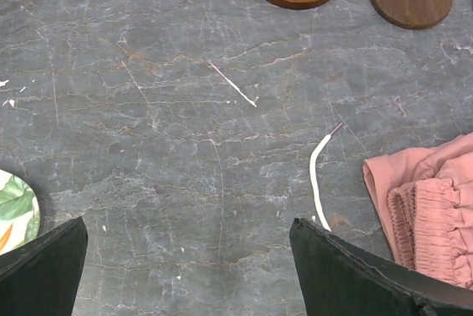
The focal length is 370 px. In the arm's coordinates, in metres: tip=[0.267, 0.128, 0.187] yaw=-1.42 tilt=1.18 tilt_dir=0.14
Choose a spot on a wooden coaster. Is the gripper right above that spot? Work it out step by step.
Wooden coaster: pixel (412, 2)
Going straight down, the gripper lands at: (187, 261)
Gap right in the image ≈ 0.245 m
Gap up in the image ≈ 0.275 m
Image right, in the arm's axes = (cos(yaw), sin(yaw)) = (cos(-1.42), sin(-1.42)) = (0.150, -0.989)
Image up, in the arm's axes = (-sin(yaw), cos(yaw)) = (0.989, 0.150)
Move = gap right × image right + gap up × image up = 0.245 × (0.150, -0.989) + 0.275 × (0.989, 0.150) = (0.309, -0.201) m
Target = tip + move = (0.267, 0.128) + (0.309, -0.201) = (0.576, -0.073) m
Length of the move = √(0.309² + (-0.201)²) = 0.369 m
Lined up (within 0.02 m)? 0.369 ≥ 0.02, so no
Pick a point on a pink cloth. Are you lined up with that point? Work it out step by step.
Pink cloth: pixel (459, 193)
Going straight down, the gripper lands at: (187, 261)
Gap right in the image ≈ 0.225 m
Gap up in the image ≈ 0.051 m
Image right, in the arm's axes = (cos(yaw), sin(yaw)) = (cos(-1.42), sin(-1.42)) = (0.150, -0.989)
Image up, in the arm's axes = (-sin(yaw), cos(yaw)) = (0.989, 0.150)
Move = gap right × image right + gap up × image up = 0.225 × (0.150, -0.989) + 0.051 × (0.989, 0.150) = (0.084, -0.215) m
Target = tip + move = (0.267, 0.128) + (0.084, -0.215) = (0.351, -0.087) m
Length of the move = √(0.084² + (-0.215)²) = 0.231 m
Lined up (within 0.02 m)? 0.231 ≥ 0.02, so no
